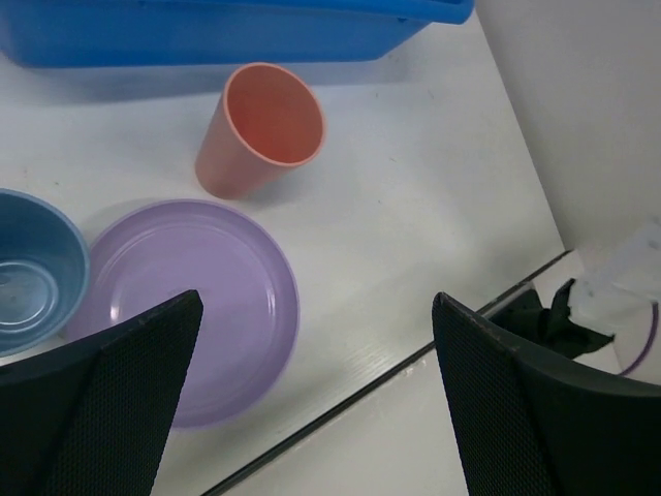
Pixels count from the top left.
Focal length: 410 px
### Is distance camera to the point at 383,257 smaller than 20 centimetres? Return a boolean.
false

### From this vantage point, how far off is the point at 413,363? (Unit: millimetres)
505

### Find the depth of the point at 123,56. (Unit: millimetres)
359

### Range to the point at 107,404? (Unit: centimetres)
8.7

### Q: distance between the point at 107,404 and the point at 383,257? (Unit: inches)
17.5

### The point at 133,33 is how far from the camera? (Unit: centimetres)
32.6

